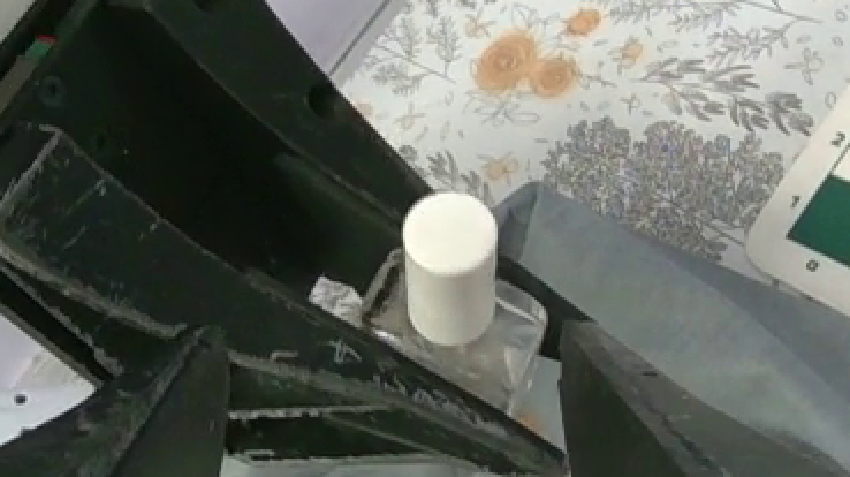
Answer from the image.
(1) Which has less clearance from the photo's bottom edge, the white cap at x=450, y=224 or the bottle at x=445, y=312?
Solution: the bottle
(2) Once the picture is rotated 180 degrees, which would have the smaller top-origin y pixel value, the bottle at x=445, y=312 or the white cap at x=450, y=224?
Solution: the bottle
